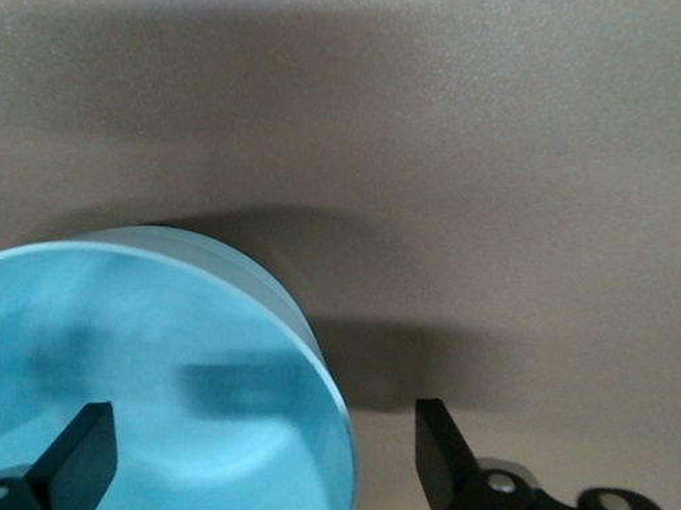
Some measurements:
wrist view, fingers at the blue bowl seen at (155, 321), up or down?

Up.

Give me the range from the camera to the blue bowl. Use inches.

6.2 inches.

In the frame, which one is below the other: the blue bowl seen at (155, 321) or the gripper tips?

The gripper tips.

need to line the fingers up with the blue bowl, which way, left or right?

Left.

